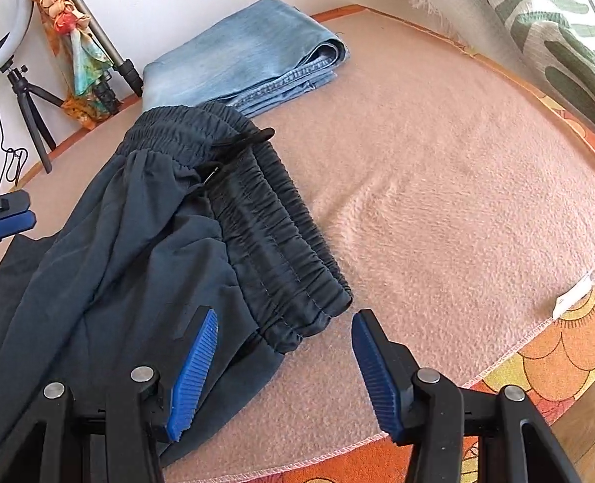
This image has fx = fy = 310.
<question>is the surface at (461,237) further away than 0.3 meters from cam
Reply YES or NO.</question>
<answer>NO</answer>
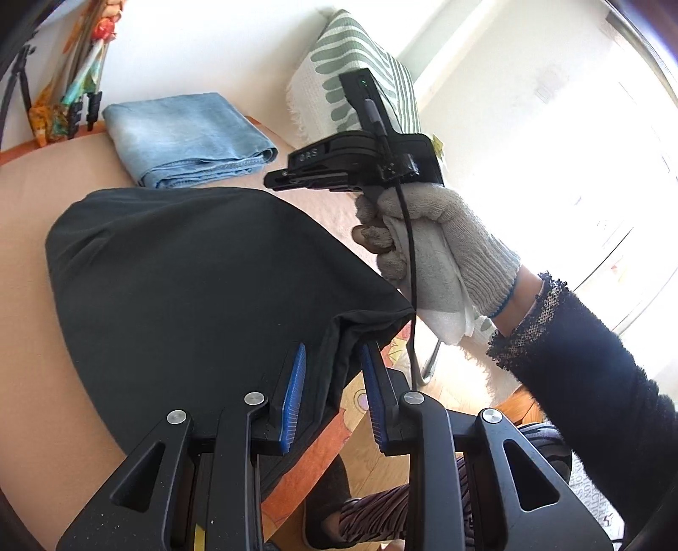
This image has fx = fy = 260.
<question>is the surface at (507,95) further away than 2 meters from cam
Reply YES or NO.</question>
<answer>NO</answer>
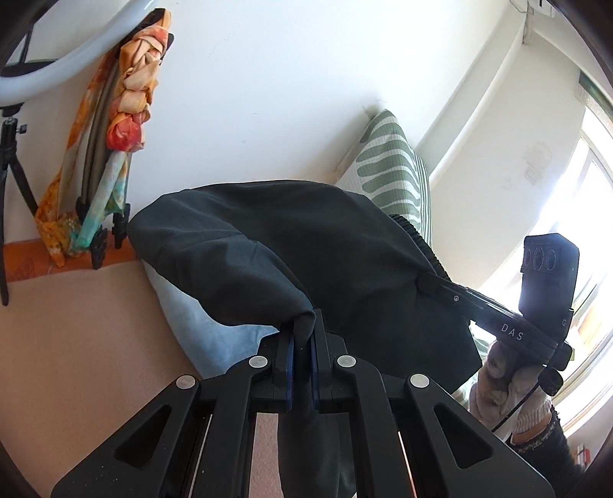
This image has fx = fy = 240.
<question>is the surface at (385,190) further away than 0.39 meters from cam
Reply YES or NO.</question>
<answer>YES</answer>
